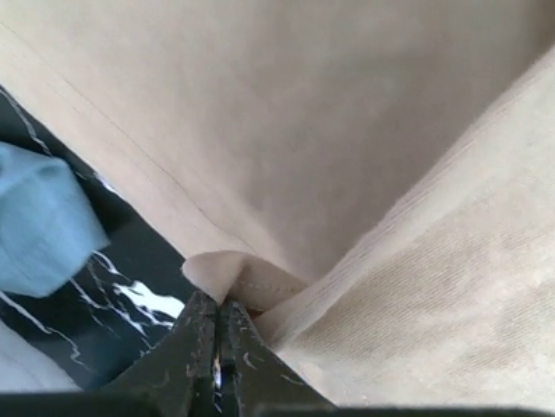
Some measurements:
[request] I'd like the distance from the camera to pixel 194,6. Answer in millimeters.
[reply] Estimated at 148 millimeters.
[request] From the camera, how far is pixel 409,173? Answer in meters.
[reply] 0.149 meters or so.
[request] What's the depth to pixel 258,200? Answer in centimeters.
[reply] Its depth is about 17.5 centimeters.
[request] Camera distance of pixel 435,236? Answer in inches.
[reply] The camera is 5.9 inches from pixel 435,236.
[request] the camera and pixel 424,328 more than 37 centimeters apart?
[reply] no
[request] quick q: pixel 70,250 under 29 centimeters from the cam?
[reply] yes
